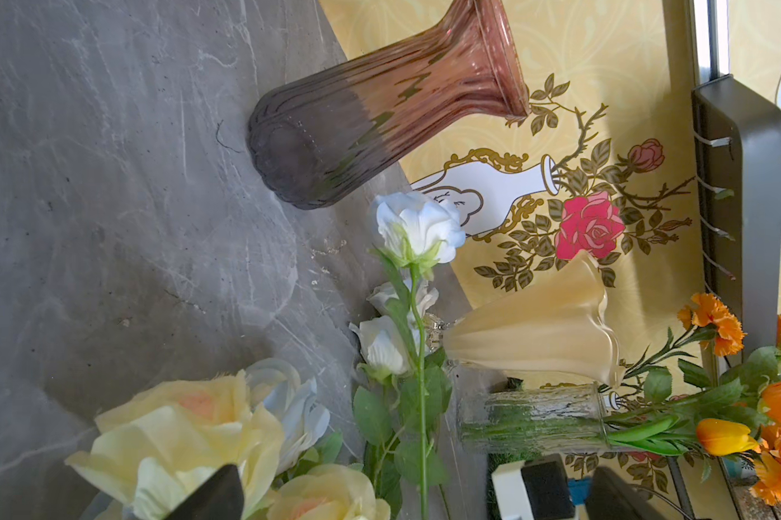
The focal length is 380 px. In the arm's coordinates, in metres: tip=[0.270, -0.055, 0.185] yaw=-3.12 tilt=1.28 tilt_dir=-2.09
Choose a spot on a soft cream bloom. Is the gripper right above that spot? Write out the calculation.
Soft cream bloom: pixel (188, 428)
Spot straight below the gripper: (77, 489)
Error right in the image ≈ -0.001 m
Error up in the image ≈ 0.020 m
Image right, in the arm's axes = (cos(yaw), sin(yaw)) = (cos(-3.12), sin(-3.12)) = (-1.000, -0.022)
Image up, in the arm's axes = (-sin(yaw), cos(yaw)) = (0.022, -1.000)
Move = error right × image right + error up × image up = -0.001 × (-1.000, -0.022) + 0.020 × (0.022, -1.000) = (0.001, -0.020) m
New position = tip + move = (0.270, -0.055) + (0.001, -0.020) = (0.271, -0.075) m
Length of the move = √(0.001² + (-0.020)²) = 0.02002 m
Lined up (within 0.02 m)? 0.02002 ≥ 0.02, so no
